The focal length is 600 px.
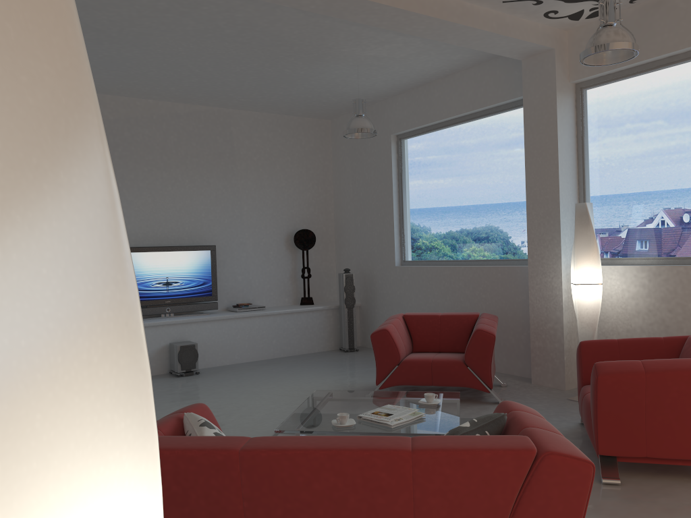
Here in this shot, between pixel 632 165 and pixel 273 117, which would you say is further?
pixel 273 117

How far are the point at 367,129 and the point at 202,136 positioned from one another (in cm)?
283

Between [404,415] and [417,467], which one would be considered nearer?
[417,467]

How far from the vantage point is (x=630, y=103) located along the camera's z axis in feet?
18.0

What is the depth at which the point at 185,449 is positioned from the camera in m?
2.09

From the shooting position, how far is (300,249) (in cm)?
910

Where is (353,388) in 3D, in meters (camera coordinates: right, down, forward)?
(0.09, 1.34, 6.17)

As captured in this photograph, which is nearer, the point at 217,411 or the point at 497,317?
the point at 217,411

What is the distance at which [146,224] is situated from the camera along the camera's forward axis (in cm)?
780

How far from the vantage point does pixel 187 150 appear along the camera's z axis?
8126 mm

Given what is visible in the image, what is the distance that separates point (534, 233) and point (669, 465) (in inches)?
108

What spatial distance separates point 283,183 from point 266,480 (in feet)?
23.5

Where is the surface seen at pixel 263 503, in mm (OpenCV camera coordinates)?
(-286, 853, 2087)

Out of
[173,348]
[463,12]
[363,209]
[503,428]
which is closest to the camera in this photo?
[503,428]

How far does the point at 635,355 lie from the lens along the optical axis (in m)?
4.33

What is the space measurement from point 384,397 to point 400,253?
12.8ft

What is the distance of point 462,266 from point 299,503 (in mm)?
5369

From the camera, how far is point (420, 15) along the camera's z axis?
484cm

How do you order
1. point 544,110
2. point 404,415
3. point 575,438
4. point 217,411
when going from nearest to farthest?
point 404,415 < point 575,438 < point 217,411 < point 544,110

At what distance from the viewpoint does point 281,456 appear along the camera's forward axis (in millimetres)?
2048

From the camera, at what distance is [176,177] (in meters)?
8.04

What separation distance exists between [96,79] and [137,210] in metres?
1.68

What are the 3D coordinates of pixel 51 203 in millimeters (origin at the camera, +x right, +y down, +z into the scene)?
(-229, -43, 467)
